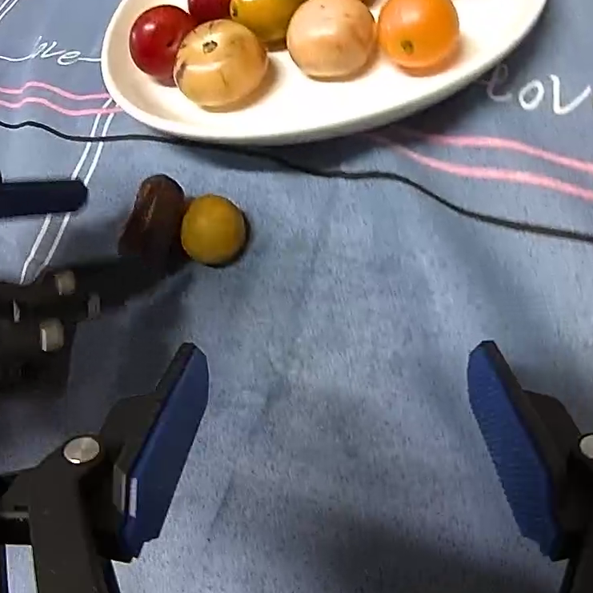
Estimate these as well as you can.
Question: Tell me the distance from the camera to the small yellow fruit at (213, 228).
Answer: Looks like 189 millimeters.

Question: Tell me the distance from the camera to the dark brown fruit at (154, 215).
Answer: Looks like 184 millimeters.

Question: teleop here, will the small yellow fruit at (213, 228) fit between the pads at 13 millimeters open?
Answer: no

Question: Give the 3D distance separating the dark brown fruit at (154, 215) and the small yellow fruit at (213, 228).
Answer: It's about 24 millimeters.

